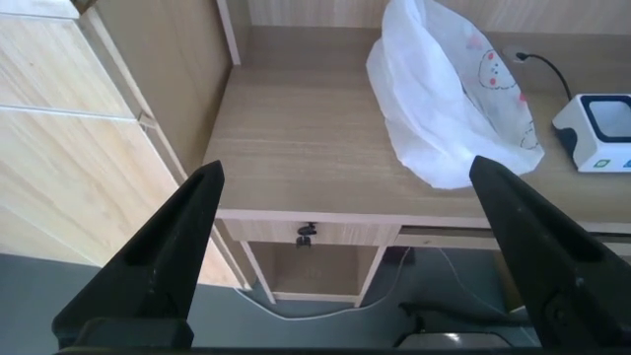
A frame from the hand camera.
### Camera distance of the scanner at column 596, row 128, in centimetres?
Roughly 47.7 centimetres

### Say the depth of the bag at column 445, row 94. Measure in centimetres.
Roughly 46.0 centimetres

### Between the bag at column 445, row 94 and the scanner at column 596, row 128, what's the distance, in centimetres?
Roughly 23.9 centimetres

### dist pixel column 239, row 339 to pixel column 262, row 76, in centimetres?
Roughly 81.0 centimetres

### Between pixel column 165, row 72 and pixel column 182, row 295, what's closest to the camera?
Pixel column 182, row 295

